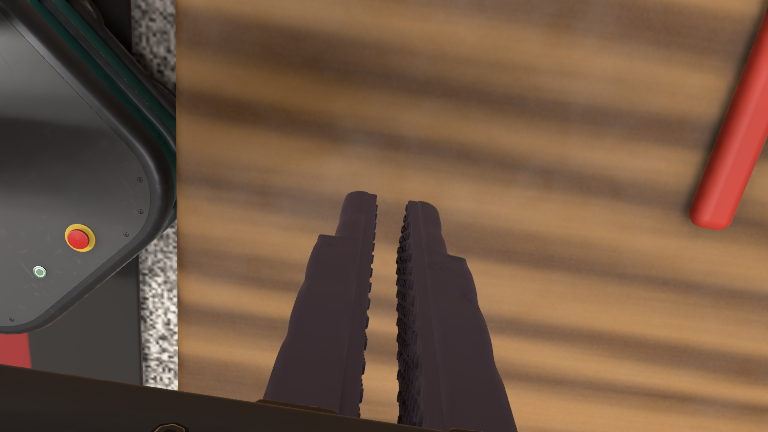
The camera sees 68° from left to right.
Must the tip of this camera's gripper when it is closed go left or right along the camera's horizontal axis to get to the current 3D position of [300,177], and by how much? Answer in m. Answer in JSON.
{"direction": "left", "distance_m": 0.055}

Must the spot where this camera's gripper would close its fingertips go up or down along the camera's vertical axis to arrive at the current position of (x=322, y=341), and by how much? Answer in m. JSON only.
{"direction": "down", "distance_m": 0.021}

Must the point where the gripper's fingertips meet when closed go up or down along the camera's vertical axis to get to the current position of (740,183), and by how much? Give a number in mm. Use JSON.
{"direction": "up", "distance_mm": 24}

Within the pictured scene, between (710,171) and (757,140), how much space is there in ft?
0.097

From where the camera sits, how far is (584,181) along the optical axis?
363 millimetres

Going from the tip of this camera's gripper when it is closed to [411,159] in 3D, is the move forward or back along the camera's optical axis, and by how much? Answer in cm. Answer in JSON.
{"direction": "forward", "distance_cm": 15.2}

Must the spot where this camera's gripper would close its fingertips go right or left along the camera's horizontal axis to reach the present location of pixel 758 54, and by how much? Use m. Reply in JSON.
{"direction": "right", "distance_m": 0.212}

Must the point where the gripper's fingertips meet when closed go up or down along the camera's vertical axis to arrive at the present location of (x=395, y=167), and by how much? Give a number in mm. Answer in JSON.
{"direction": "up", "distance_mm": 35}

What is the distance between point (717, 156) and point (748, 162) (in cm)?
1.7

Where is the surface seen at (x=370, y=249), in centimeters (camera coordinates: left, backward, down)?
(0.4, -15.7, 0.9)

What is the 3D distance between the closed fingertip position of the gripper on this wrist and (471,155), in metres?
0.166

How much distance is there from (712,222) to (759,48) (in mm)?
104

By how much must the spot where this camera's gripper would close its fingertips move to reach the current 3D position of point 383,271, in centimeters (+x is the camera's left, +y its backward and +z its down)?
(0.2, -18.0, 3.4)

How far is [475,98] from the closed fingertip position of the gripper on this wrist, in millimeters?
167

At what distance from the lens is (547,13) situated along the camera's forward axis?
329 mm

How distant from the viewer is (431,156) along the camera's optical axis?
0.359 meters

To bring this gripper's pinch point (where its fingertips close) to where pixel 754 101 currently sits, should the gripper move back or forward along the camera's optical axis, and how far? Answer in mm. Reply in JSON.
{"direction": "forward", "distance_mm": 119}

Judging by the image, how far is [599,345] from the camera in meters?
0.405

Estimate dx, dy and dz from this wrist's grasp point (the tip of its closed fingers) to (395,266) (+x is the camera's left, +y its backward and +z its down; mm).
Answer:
(-7, -178, 30)

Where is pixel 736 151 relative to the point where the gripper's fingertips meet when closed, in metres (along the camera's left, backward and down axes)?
(-0.208, -0.129, -0.042)
